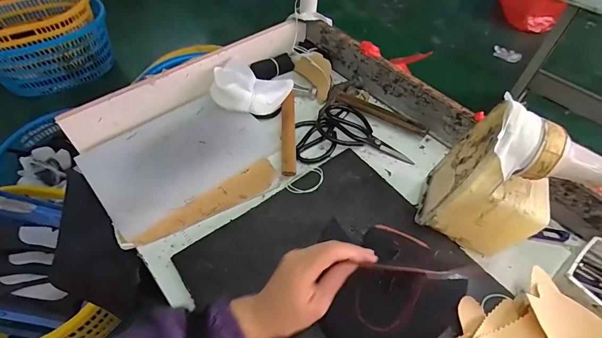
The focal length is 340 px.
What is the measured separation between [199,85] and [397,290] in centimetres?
52.4

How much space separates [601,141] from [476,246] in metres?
1.691

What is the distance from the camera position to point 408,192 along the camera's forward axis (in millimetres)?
578

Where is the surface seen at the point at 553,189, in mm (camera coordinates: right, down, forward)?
(390, 32, 526)

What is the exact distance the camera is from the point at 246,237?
502mm

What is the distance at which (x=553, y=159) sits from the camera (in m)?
0.379

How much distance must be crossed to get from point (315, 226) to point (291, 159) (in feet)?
0.438

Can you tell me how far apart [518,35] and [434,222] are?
2.433 m

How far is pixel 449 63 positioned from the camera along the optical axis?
207.3cm

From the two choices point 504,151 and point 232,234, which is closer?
point 504,151

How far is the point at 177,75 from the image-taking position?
642 millimetres

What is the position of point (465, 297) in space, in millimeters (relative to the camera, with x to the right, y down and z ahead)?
(206, 161, 429)

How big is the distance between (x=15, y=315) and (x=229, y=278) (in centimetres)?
82.9

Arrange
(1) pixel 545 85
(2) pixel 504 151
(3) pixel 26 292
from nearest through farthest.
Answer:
(2) pixel 504 151
(3) pixel 26 292
(1) pixel 545 85

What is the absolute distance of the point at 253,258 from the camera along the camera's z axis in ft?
1.568

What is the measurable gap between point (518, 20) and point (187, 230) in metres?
2.710

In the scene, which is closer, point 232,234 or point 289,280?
point 289,280

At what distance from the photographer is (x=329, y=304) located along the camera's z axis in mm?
330

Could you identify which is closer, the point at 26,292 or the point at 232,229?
the point at 232,229

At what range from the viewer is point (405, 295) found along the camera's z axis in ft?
1.442

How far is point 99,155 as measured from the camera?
0.562 meters

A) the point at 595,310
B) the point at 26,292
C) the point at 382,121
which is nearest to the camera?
the point at 595,310

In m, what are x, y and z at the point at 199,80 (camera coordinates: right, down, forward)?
(-0.203, -0.176, 0.680)
